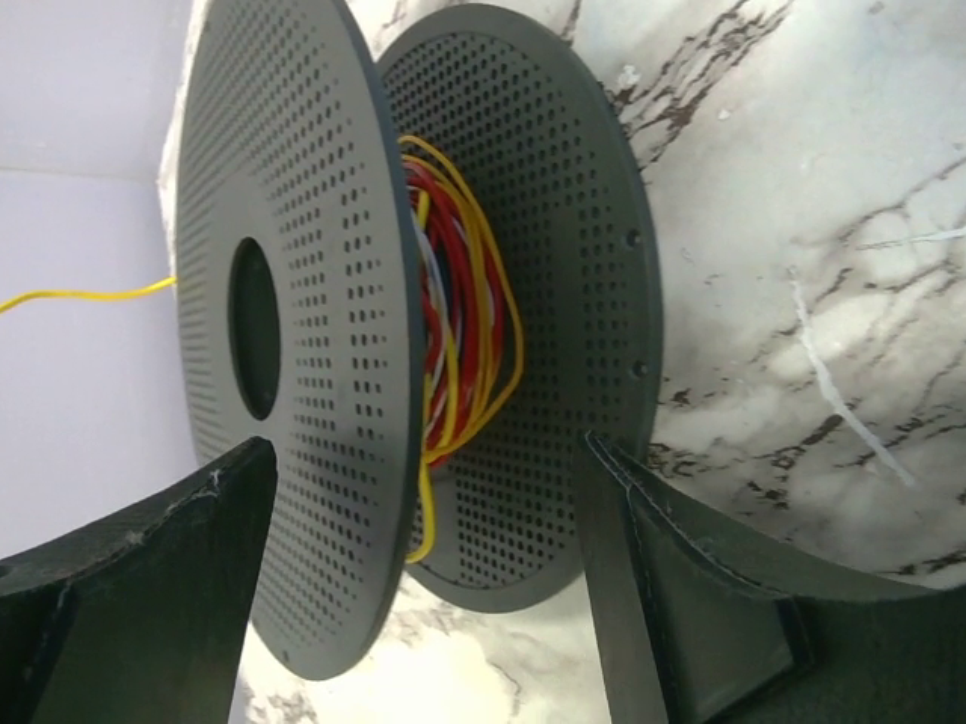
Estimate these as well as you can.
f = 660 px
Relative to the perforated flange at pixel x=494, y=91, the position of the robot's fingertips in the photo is lower.
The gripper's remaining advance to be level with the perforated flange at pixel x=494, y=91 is 3.7 in.
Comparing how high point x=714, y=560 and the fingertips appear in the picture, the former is lower.
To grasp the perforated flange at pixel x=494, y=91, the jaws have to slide right.
